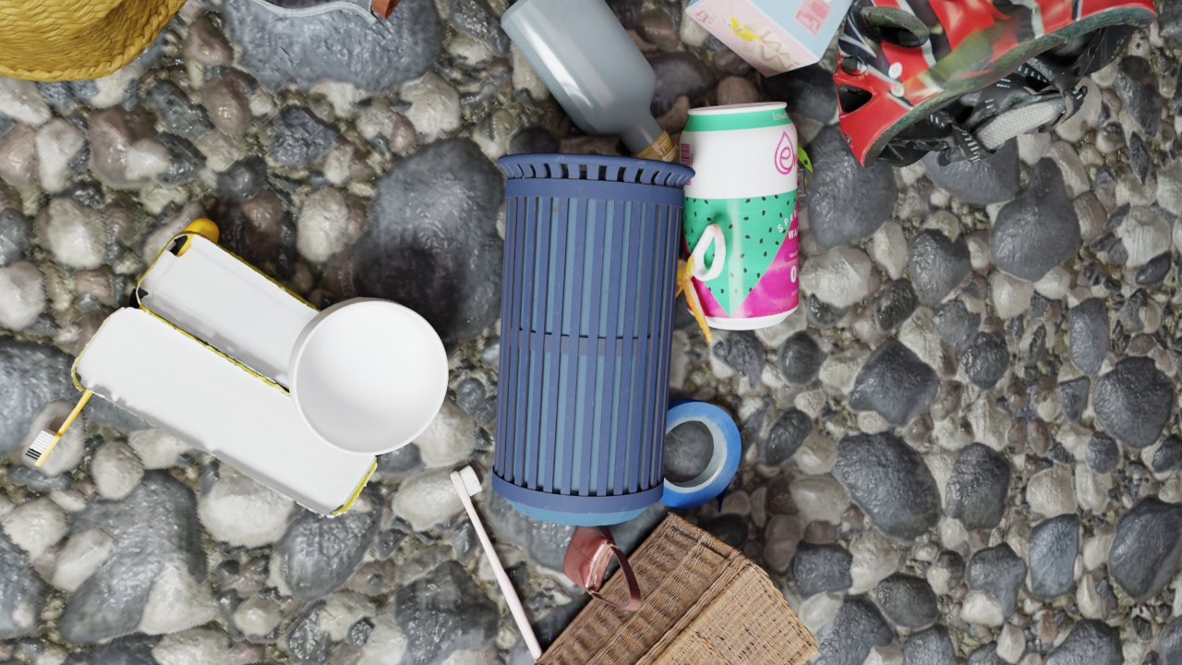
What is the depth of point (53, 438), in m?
0.552
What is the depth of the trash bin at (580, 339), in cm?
61.6
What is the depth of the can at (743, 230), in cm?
65.9
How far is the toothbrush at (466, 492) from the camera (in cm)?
67.6
